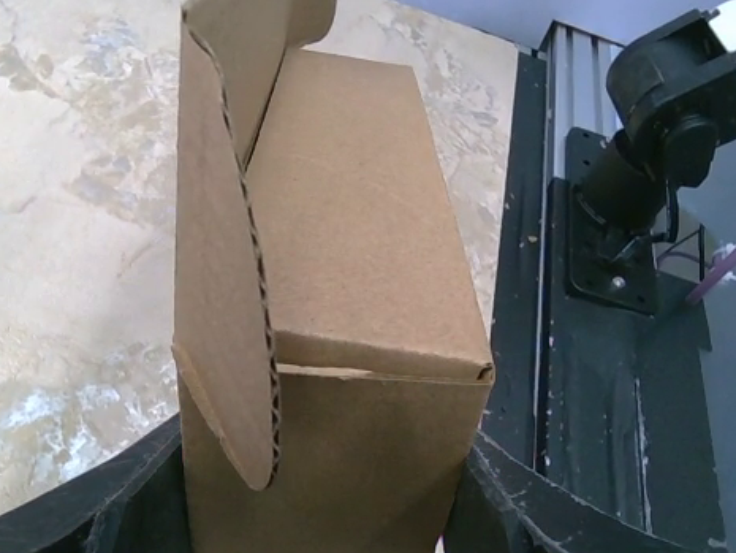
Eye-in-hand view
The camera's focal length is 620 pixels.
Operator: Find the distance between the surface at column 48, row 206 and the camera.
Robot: I'd estimate 390 millimeters.
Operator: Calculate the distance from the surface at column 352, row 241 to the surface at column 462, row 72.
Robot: Roughly 531 millimeters in a straight line.
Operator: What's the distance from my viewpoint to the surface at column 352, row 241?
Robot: About 121 millimeters.
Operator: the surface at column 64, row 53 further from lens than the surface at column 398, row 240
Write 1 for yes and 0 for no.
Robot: 1
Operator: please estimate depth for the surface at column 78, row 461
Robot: That's 297 millimeters.
